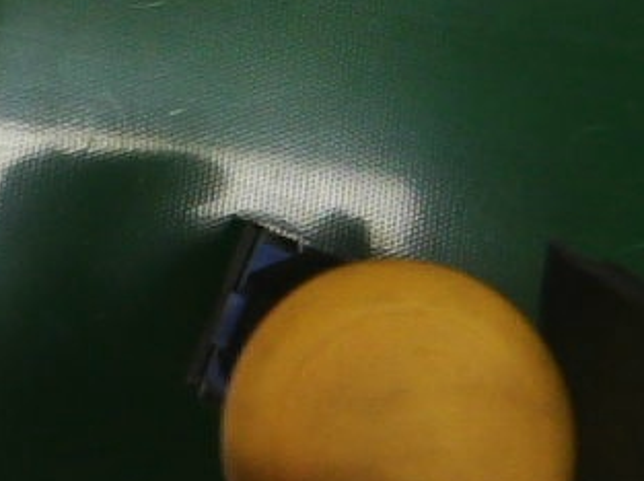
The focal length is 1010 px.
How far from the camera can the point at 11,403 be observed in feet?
0.58

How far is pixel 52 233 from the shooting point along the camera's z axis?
177 millimetres

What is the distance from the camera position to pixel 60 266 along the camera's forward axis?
0.18m

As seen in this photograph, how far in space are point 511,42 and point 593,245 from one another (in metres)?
0.04

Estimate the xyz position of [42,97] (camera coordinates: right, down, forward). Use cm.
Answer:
(-5.0, -2.5, 17.6)

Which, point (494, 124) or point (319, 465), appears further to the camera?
point (494, 124)

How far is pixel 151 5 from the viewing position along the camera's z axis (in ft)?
0.59

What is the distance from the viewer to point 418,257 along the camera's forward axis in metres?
0.19

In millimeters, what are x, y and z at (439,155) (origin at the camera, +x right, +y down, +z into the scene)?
(22, -16, 189)

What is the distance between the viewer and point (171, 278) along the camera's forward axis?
0.594 feet

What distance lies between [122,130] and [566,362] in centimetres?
9.1

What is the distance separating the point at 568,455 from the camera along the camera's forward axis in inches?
4.73

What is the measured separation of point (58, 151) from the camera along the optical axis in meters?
0.18

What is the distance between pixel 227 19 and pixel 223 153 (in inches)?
0.97

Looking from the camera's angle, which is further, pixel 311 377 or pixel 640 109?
pixel 640 109

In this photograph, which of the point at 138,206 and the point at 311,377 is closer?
the point at 311,377

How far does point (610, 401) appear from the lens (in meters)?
0.11

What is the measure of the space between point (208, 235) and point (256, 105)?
0.082 ft

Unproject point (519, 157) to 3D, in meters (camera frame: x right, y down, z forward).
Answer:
(0.037, -0.016, 0.191)

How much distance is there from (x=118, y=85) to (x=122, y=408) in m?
0.06
